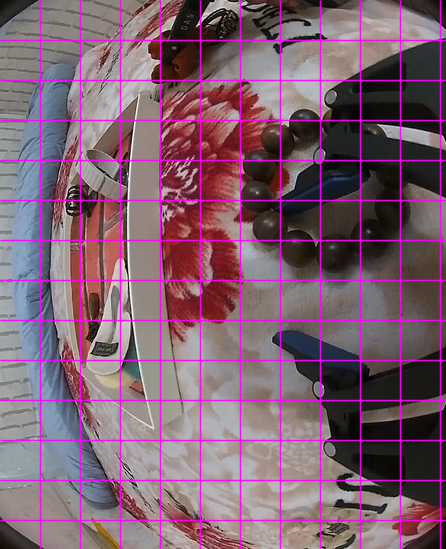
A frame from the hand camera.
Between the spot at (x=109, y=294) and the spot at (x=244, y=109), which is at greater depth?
the spot at (x=109, y=294)

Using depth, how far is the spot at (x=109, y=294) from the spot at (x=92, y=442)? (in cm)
around 67.2 centimetres

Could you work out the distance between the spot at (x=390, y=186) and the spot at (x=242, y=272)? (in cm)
around 9.9 centimetres

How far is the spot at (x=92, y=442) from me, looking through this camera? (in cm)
around 46.9 centimetres

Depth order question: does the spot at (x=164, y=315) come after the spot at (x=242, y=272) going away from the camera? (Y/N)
Y

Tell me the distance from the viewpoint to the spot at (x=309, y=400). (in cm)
around 10.7 centimetres

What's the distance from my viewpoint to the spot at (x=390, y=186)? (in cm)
around 7.5 centimetres

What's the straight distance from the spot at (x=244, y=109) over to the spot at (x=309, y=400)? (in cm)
around 20.2 centimetres

